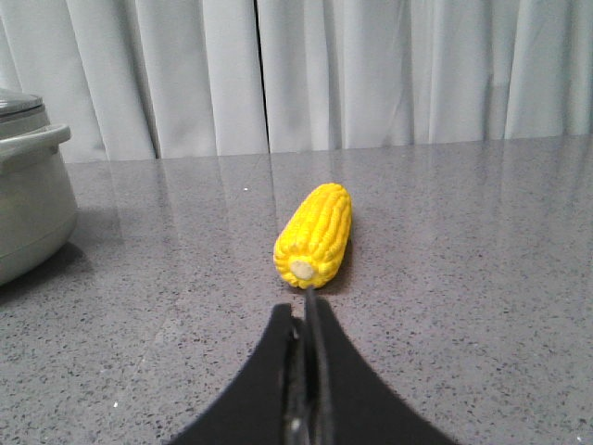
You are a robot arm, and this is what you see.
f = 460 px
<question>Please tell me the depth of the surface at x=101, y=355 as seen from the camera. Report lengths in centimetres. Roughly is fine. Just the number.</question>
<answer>29</answer>
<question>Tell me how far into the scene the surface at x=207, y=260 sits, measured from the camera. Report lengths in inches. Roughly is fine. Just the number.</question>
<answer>16</answer>
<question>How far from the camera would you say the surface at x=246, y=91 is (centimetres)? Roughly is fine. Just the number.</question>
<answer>75</answer>
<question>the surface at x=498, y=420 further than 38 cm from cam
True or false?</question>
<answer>false</answer>
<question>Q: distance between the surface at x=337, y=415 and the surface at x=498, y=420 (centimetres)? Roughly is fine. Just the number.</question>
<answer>19</answer>
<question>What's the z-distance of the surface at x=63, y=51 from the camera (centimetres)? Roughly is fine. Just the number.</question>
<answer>74</answer>
